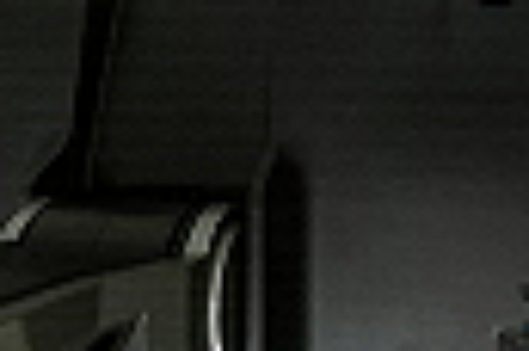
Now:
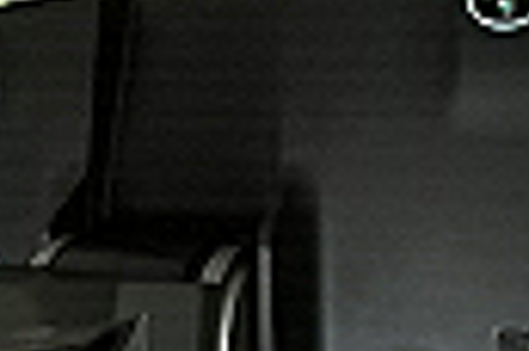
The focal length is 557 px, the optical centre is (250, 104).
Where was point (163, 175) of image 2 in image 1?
[146, 152]
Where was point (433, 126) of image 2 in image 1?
[426, 95]
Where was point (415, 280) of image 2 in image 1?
[406, 250]
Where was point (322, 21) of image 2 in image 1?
out of view
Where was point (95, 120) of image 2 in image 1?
[78, 94]
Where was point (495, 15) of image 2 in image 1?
out of view
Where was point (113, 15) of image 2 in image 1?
out of view
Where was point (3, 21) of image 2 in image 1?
out of view
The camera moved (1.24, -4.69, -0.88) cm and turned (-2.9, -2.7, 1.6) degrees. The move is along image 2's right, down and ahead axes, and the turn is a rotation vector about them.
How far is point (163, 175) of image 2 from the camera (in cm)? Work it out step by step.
In image 1: (146, 152)
Lens distortion: small
Corrected for the turn = (146, 152) rotated by (2.9, 2.7, -1.6) degrees = (174, 126)
Shift in y = 126 - 175 = -49 px
Pixels from centre = 126 - 104 = 22 px
Depth = (focal length * move down - pixels from centre * move ahead) / shift = (557 * (-4.69) - 22 * (-0.88)) / (-49) = (-2612.33 - (-19.36)) / (-49) = -2592.97 / (-49) = 52.9 cm
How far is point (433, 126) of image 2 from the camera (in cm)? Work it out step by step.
In image 1: (426, 95)
Lens distortion: small
Corrected for the turn = (426, 95) rotated by (2.9, 2.7, -1.6) degrees = (455, 61)
Shift in y = 61 - 126 = -65 px
Pixels from centre = 61 - 104 = -43 px
Depth = (focal length * move down - pixels from centre * move ahead) / shift = (557 * (-4.69) - (-43) * (-0.88)) / (-65) = (-2612.33 - 37.84) / (-65) = -2650.17 / (-65) = 40.8 cm
